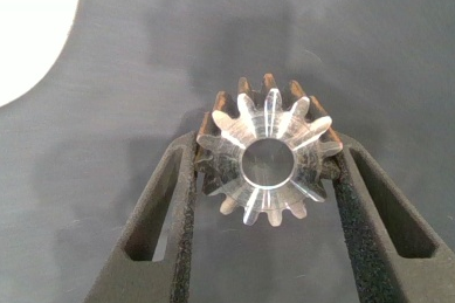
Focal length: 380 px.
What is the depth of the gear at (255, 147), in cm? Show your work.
Physical size ~ 3.6 cm
Edge pixels: (202, 129), (320, 169)
Apparent size = sqrt((320 - 202)**2 + (169 - 129)**2) = 125 px
Depth = focal length * physical size / apparent size = 380 * 3.6 / 125 = 10.9 cm
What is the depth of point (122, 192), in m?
0.191
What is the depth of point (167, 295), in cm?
7.0
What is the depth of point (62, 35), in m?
0.161
